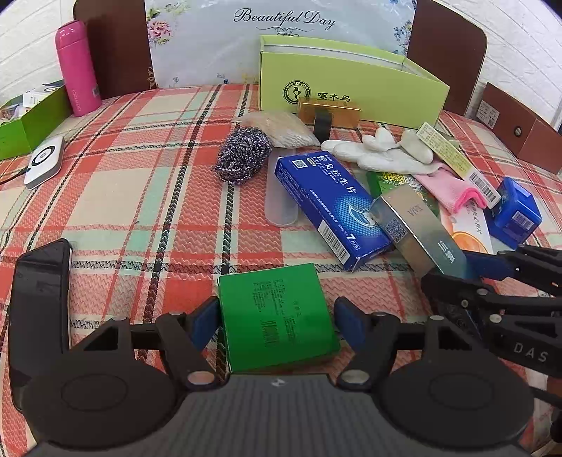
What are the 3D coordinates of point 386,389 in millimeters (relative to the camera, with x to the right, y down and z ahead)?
(27, 37, 52)

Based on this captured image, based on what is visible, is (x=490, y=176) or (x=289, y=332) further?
(x=490, y=176)

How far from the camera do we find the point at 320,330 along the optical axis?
0.428ft

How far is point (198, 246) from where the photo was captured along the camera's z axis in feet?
0.62

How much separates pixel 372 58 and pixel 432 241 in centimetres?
40.3

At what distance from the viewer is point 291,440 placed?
0.130 feet

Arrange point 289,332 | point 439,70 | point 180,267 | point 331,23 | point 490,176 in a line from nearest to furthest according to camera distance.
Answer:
point 289,332 → point 180,267 → point 490,176 → point 331,23 → point 439,70

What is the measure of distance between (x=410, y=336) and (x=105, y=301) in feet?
0.60

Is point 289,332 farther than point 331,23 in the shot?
No

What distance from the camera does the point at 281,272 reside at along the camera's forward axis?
0.15 m

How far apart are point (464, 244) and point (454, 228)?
19 millimetres

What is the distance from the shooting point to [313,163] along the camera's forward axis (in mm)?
217

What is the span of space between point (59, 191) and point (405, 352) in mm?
356

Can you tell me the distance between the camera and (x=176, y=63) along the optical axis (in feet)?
1.22

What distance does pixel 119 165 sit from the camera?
24.2cm

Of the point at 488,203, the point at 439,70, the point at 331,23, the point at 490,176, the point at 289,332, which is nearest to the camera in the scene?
the point at 289,332

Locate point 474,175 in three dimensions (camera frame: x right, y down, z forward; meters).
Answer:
(0.207, -0.065, 0.211)

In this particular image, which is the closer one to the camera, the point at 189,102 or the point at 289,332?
the point at 289,332

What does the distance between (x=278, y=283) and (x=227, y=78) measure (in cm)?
42.7

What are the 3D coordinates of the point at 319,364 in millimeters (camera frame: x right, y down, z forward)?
(24, 72, 135)

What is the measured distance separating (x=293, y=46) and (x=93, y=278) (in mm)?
447

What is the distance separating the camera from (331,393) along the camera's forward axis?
0.05 m

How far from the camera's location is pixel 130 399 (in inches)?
1.79
